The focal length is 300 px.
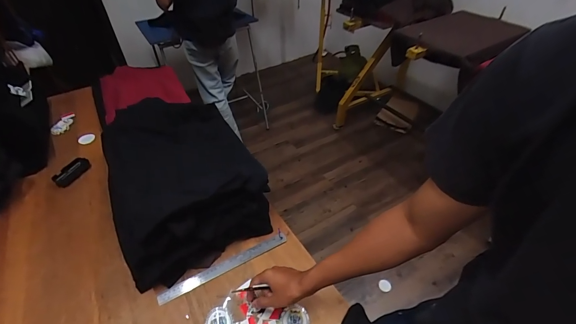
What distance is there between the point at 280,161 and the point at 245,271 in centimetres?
148.6

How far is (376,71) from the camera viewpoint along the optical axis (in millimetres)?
2411

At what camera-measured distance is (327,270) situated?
0.534m

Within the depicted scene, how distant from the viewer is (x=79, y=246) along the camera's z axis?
2.492 feet

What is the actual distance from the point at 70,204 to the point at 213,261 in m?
0.481

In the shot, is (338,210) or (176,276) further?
(338,210)

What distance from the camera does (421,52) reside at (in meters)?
1.604

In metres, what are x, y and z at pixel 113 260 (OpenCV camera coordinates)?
(-0.436, 0.246, 0.730)

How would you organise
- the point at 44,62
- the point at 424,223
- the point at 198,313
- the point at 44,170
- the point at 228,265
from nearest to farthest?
the point at 424,223
the point at 198,313
the point at 228,265
the point at 44,170
the point at 44,62

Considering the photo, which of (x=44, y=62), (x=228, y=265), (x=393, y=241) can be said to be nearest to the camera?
(x=393, y=241)

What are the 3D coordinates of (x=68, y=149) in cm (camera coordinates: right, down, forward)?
(-77.1, -4.2, 102.8)

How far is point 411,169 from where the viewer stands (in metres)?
2.080

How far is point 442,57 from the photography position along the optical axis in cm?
168.8

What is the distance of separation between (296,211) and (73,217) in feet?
3.939

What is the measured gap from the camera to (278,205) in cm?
182.9

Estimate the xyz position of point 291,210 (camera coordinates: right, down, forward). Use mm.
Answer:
(22, 297, 1818)

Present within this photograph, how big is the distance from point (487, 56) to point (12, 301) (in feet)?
6.663

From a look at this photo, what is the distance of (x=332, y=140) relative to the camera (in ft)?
7.637

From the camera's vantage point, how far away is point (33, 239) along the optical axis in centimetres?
77.7

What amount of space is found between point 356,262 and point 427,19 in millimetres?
1986

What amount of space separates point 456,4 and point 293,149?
4.711ft

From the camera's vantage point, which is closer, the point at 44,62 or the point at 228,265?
the point at 228,265
